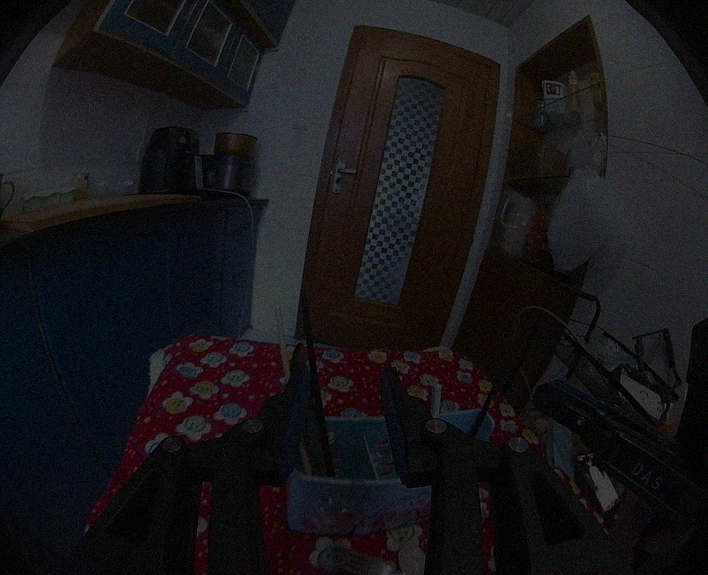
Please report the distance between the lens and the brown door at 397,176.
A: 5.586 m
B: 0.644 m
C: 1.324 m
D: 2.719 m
C: 1.324 m
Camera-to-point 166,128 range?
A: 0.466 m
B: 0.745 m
B: 0.745 m
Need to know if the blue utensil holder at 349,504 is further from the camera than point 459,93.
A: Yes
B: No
B: No
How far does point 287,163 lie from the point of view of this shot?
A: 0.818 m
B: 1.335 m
B: 1.335 m
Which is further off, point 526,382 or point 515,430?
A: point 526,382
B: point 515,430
A: point 526,382
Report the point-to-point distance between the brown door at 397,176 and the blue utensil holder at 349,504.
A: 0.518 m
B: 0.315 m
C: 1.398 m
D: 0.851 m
C: 1.398 m
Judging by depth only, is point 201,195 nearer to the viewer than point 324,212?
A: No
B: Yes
B: Yes
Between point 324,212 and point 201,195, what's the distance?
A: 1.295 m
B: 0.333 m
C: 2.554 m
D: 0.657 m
D: 0.657 m
